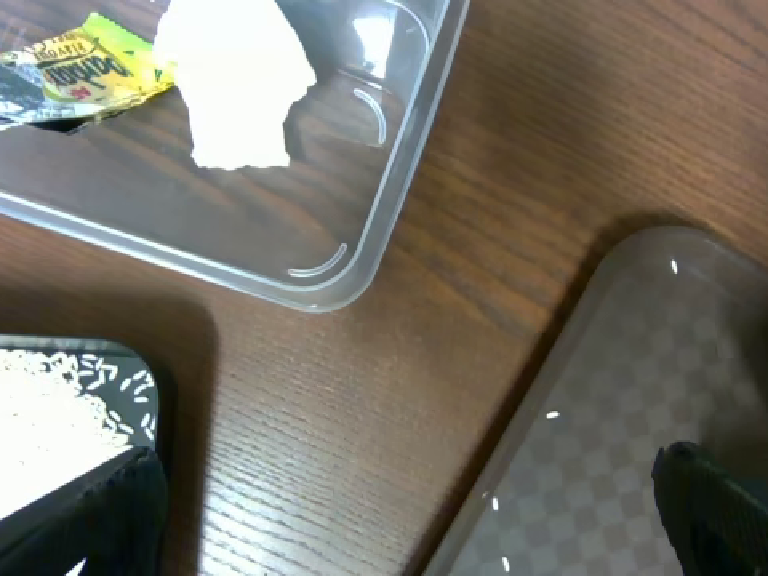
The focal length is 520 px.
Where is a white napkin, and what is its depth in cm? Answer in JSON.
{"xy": [228, 40], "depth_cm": 22.1}
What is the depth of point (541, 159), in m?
0.273
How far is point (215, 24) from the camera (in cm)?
21.8
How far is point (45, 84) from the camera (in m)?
0.209
